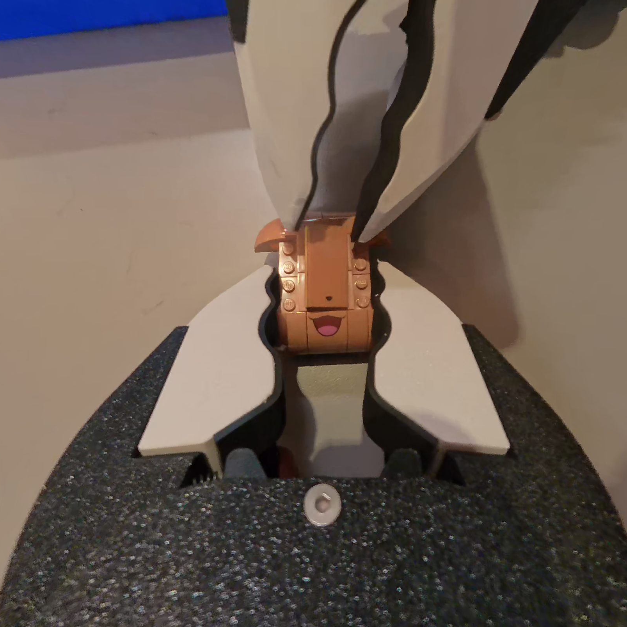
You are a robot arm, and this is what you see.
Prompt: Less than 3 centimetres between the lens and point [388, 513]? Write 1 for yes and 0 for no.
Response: 0

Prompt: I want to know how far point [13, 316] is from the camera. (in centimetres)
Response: approximately 16.4 centimetres

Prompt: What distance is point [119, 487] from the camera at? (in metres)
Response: approximately 0.060 metres

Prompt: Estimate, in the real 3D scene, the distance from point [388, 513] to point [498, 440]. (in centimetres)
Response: approximately 2.9 centimetres

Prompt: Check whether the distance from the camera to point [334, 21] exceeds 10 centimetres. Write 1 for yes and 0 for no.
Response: 0

